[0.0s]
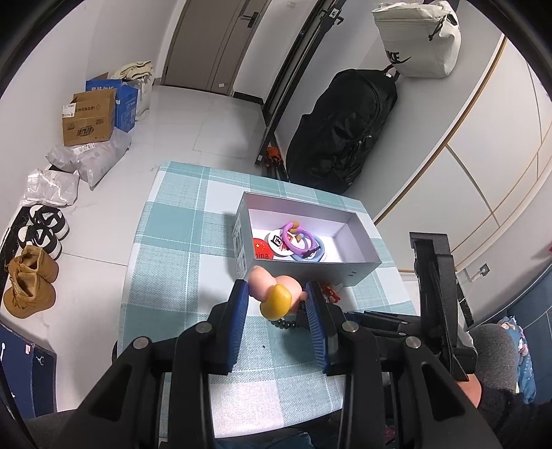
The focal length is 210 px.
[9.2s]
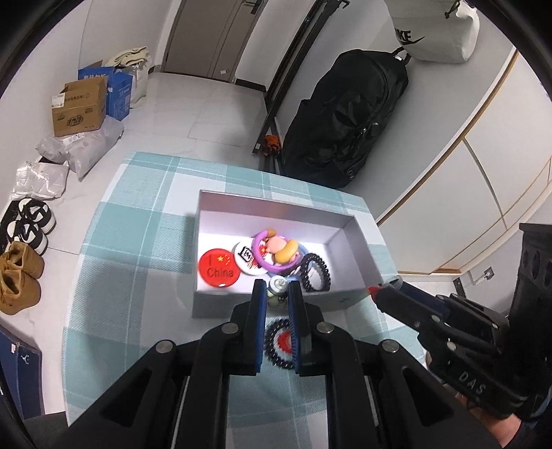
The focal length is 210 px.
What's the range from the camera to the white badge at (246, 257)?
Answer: 214 millimetres.
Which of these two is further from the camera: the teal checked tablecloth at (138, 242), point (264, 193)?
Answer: Point (264, 193).
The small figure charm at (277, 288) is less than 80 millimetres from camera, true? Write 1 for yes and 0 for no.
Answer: 0
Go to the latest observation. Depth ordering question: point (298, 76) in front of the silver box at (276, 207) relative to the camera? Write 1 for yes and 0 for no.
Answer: 0
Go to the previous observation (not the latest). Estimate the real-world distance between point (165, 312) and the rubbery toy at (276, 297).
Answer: 138 millimetres.
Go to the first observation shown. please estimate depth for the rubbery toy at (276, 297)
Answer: 104 millimetres.
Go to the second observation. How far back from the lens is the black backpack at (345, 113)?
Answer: 399 millimetres.
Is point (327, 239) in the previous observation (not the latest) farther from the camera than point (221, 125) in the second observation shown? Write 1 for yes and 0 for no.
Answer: 0
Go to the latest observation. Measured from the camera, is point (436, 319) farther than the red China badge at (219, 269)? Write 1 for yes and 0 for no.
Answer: 0
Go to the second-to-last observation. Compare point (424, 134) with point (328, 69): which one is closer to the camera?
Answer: Point (424, 134).
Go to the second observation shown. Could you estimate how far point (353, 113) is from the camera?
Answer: 390 millimetres.
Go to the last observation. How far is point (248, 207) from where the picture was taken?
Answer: 206 millimetres.
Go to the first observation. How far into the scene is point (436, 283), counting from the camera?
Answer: 115 millimetres.
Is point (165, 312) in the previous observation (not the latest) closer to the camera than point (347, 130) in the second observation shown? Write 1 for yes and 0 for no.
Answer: 1
